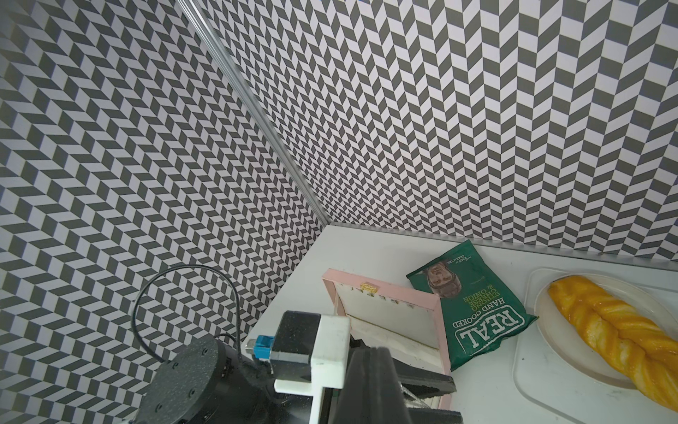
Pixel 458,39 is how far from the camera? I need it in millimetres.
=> Roughly 372 mm.
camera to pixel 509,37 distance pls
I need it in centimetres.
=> Roughly 34.2 cm.
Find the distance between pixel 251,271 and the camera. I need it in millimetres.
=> Roughly 797 mm.
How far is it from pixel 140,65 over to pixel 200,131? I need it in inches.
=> Roughly 6.1 in.
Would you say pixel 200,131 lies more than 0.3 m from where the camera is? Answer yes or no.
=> Yes.
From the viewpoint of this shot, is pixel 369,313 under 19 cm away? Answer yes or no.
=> No.
